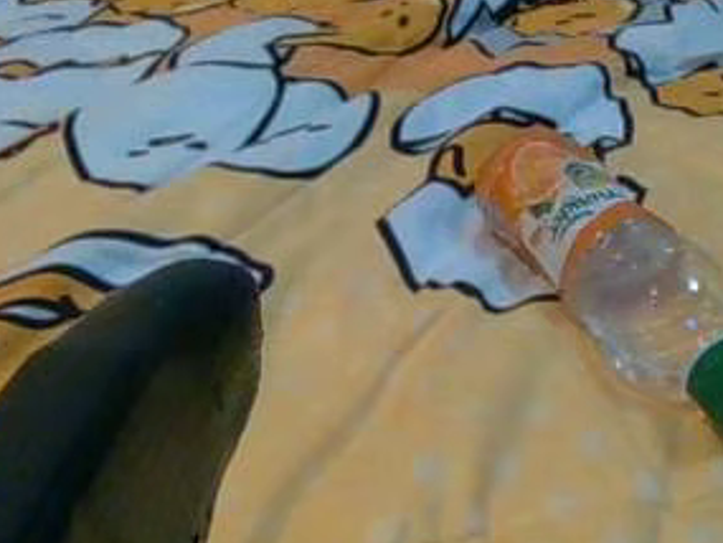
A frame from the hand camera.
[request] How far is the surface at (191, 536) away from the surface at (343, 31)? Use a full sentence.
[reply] distance from the surface at (191, 536) to the surface at (343, 31) is roughly 65.8 cm
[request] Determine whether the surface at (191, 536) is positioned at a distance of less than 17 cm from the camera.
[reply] Yep
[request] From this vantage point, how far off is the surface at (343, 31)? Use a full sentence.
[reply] From the lens, the surface at (343, 31) is about 72.3 cm away.
